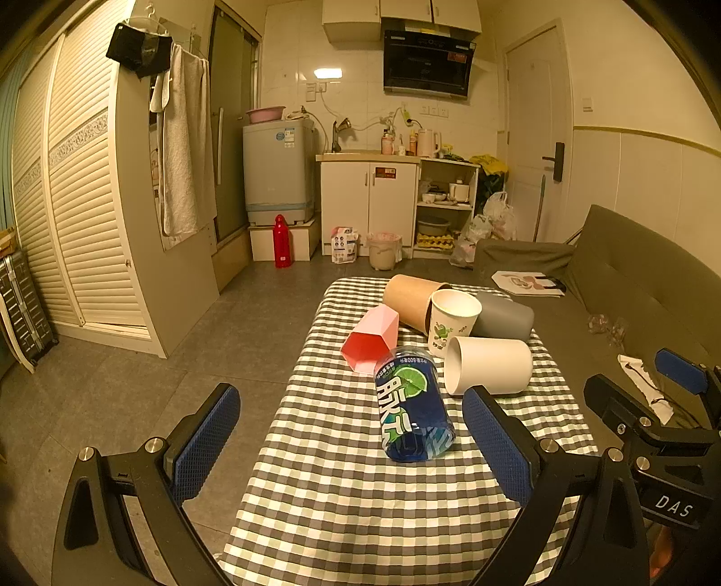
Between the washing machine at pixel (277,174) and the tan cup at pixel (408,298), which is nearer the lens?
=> the tan cup
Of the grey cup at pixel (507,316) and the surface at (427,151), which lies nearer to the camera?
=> the grey cup at pixel (507,316)
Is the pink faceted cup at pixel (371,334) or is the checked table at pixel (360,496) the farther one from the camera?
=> the pink faceted cup
